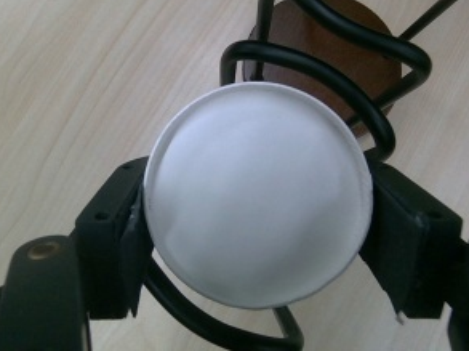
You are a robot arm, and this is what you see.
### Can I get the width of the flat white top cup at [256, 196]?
About 5.4 cm

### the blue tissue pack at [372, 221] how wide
No blue tissue pack visible

